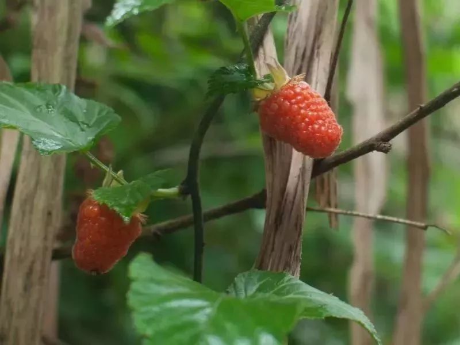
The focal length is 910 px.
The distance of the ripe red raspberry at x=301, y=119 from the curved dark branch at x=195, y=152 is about 0.027 metres.
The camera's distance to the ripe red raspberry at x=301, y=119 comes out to 0.210 metres.
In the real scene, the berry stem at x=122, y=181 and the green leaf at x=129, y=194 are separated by 0.016 metres, point to point.
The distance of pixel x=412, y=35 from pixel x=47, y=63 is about 0.133 metres.
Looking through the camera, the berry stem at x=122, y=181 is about 0.223 metres away.
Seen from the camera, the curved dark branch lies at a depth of 0.217 metres.
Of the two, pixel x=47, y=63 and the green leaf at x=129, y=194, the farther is pixel x=47, y=63.
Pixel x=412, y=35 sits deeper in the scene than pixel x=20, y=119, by 0.103 metres.
